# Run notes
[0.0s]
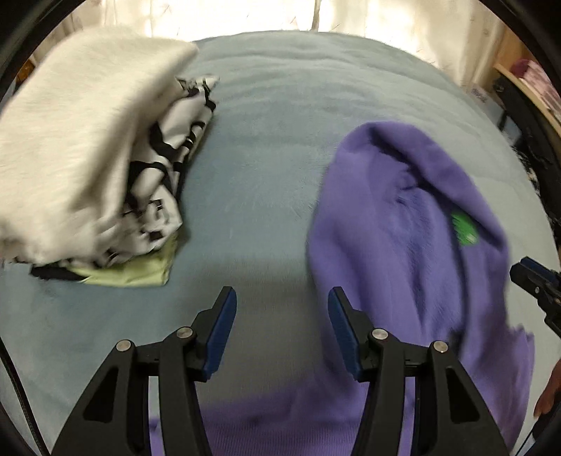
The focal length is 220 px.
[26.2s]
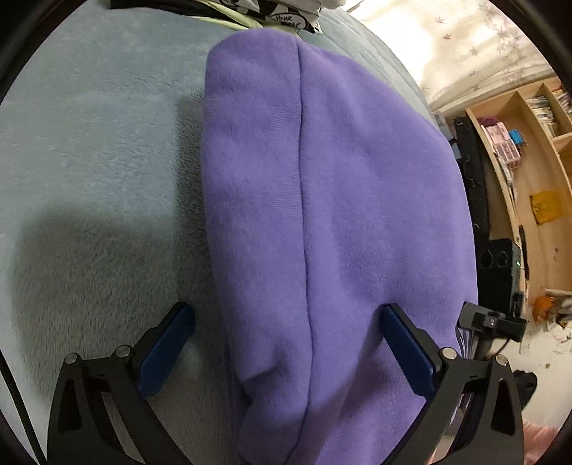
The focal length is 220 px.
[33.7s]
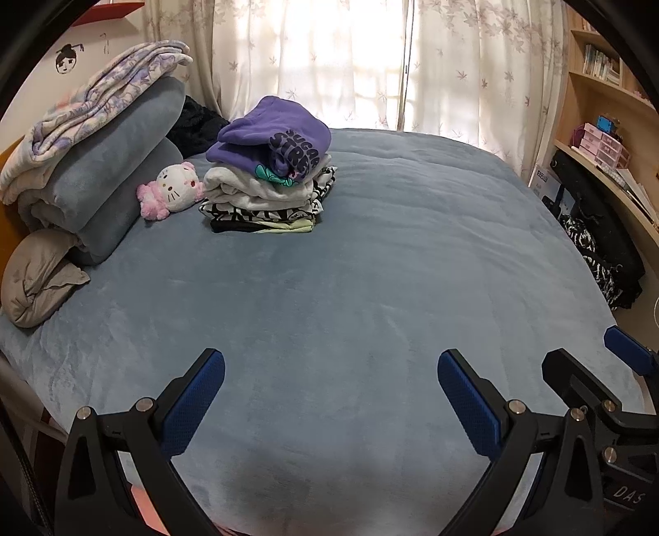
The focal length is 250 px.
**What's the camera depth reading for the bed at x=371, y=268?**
48.5 centimeters

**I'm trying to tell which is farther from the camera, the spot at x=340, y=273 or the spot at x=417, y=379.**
The spot at x=340, y=273

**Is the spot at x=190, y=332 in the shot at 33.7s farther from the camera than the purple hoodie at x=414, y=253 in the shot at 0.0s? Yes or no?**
Yes

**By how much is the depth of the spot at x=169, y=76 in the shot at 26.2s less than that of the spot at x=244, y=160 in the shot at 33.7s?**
36.8 centimeters

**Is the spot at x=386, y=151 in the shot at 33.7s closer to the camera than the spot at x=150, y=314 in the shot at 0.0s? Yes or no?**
No

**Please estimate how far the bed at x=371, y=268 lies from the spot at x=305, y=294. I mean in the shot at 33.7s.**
13.8 centimeters

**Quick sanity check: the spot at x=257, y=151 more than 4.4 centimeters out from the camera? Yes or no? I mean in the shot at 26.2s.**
Yes

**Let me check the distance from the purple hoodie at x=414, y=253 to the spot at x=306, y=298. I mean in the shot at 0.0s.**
10.9 centimeters

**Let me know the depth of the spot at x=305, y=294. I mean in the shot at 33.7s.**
44.3 centimeters

